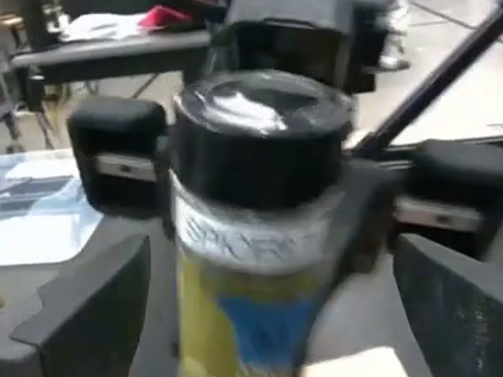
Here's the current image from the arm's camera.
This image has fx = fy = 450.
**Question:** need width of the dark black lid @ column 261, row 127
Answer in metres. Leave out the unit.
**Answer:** 0.040

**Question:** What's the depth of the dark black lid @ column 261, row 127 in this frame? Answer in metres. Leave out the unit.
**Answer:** 0.098

